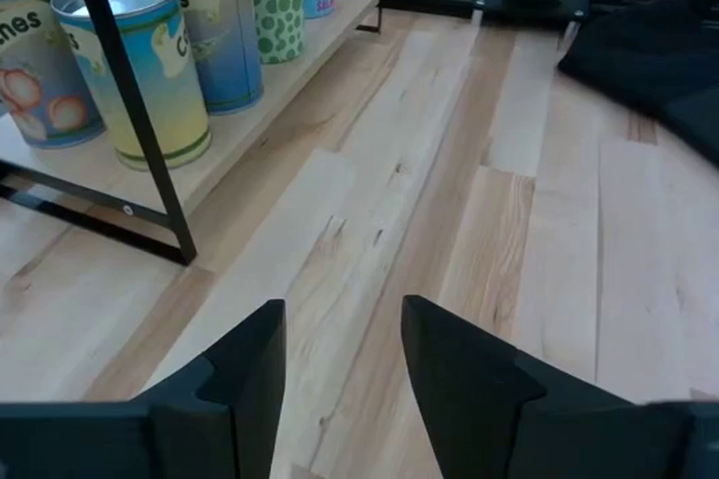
Input: How should the TCP move, along its own three axes, to reach the green-dotted can seen at (285, 14)? Round it. Reply in plain English.
Output: Estimate: 3 cm left, 11 cm up and 31 cm forward.
Input: Is the black bar seen at (179, 223) less than 10 cm from where the fingers end?
Output: no
